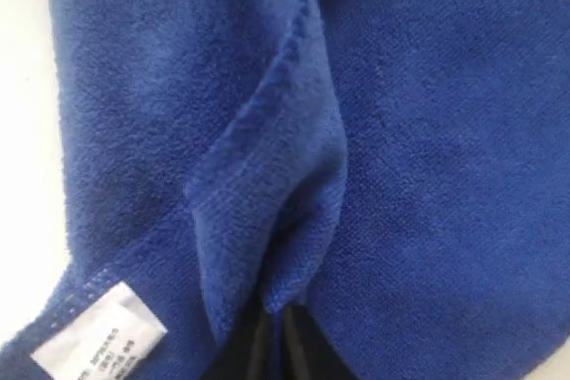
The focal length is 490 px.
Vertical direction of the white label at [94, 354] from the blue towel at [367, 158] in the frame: down
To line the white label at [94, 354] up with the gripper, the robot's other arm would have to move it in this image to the right.
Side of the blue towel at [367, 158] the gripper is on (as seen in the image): left
